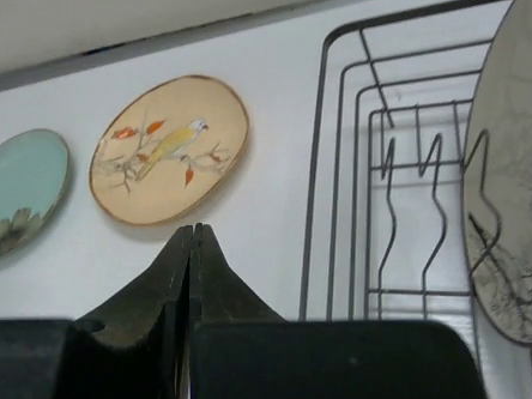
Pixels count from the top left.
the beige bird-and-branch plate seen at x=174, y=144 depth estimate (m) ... 0.544
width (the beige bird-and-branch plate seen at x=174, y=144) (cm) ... 19.3
